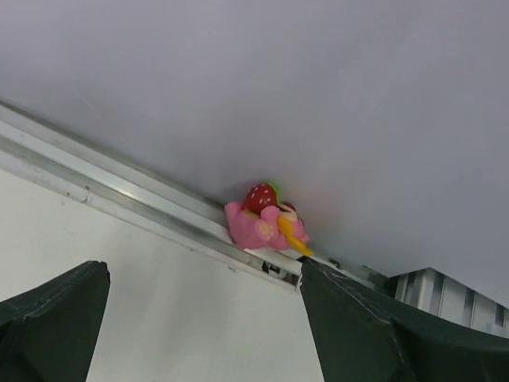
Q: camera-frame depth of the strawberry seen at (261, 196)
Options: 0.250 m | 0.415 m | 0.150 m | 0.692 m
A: 0.250 m
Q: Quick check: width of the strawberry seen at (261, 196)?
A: 0.016 m.
